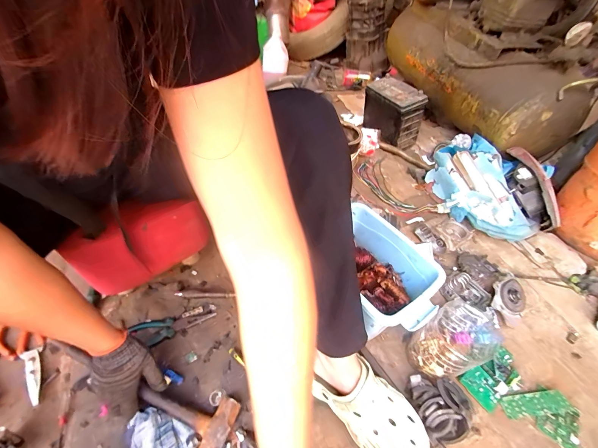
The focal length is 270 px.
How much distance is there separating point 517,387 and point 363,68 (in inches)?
68.08

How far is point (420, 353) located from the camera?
54.1 cm

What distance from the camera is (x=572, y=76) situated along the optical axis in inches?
31.38

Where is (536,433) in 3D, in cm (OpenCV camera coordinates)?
(43.6, 38.6, 49.8)

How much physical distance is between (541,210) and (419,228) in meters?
0.356

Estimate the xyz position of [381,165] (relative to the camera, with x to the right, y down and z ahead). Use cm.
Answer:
(32.6, -23.0, 107.4)

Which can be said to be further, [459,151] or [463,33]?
[463,33]

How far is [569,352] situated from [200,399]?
2.622ft

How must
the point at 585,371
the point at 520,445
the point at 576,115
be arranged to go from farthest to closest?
the point at 576,115, the point at 585,371, the point at 520,445

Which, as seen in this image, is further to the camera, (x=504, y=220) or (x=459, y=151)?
(x=459, y=151)

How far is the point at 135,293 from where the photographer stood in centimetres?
62.2

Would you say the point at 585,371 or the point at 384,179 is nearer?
the point at 585,371

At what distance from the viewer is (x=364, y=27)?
150.3 cm

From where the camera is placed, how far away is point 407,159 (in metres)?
1.089

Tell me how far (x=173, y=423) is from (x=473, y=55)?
4.654 feet

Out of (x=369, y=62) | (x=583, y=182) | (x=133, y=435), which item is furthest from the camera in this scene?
(x=369, y=62)

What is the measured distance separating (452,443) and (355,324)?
26.4 centimetres

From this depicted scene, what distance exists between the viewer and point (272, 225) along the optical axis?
0.226m

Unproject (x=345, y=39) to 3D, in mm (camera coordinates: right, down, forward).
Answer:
(289, -1139, 1670)

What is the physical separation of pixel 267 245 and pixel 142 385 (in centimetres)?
42.0

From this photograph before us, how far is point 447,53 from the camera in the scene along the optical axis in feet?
3.507

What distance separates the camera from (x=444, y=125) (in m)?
1.268

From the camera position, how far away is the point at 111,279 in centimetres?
52.2
